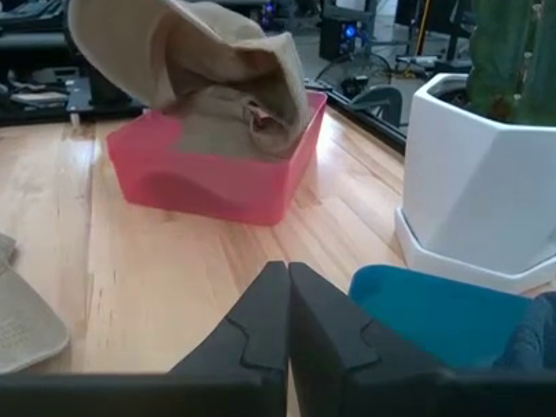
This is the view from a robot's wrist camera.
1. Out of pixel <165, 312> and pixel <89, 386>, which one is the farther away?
Pixel <165, 312> is more distant.
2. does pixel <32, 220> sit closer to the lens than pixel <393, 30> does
yes
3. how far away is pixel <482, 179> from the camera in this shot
Estimated at 30.5 cm.
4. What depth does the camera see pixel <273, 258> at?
I'd say 37.9 cm.
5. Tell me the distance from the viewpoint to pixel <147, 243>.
About 39.1 cm from the camera.
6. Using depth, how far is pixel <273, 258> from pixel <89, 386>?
I get 34.7 cm.
